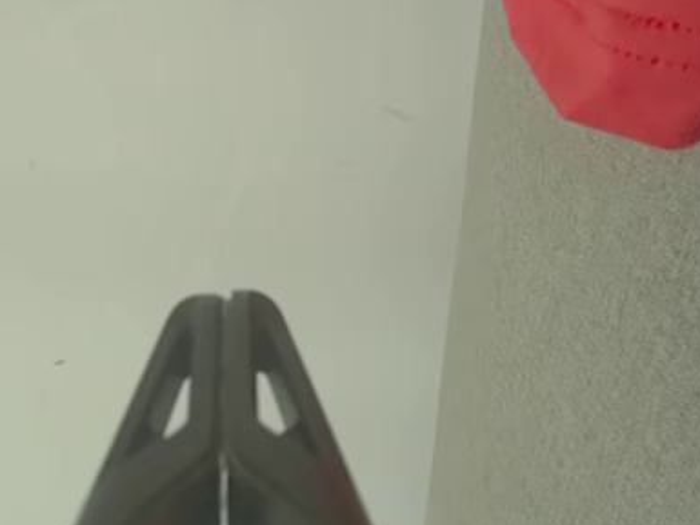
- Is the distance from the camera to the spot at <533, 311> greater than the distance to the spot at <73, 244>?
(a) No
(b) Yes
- a
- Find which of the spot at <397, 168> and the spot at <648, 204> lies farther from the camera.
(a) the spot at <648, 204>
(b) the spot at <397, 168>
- b
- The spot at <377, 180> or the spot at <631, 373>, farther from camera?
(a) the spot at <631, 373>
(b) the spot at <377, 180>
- b
